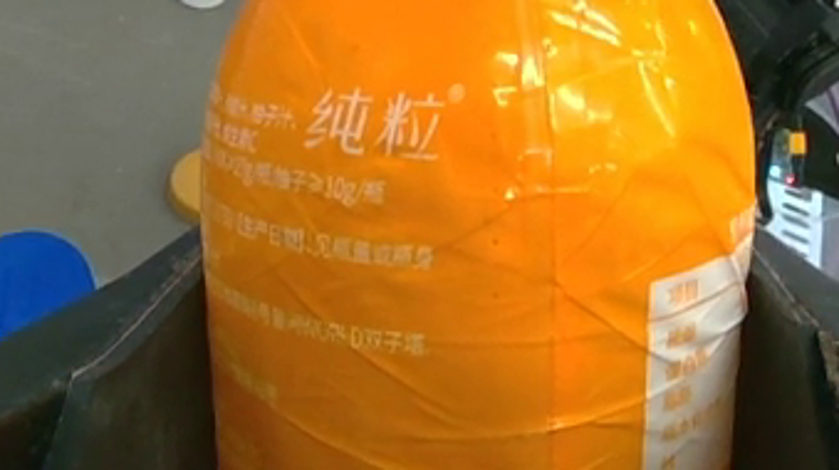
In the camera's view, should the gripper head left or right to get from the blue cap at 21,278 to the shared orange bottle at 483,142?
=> right
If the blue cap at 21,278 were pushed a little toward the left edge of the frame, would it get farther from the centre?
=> yes
